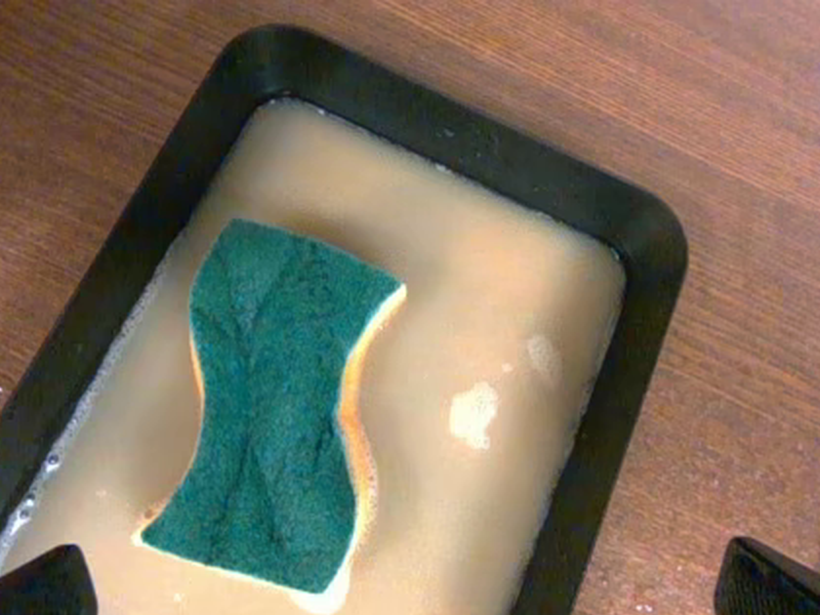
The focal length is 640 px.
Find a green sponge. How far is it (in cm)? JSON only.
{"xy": [258, 516], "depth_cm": 20.2}
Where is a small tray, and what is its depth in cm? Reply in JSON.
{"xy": [280, 61], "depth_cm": 25.3}
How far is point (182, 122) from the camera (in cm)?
22.8
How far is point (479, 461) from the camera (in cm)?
24.6
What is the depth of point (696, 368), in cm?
27.4
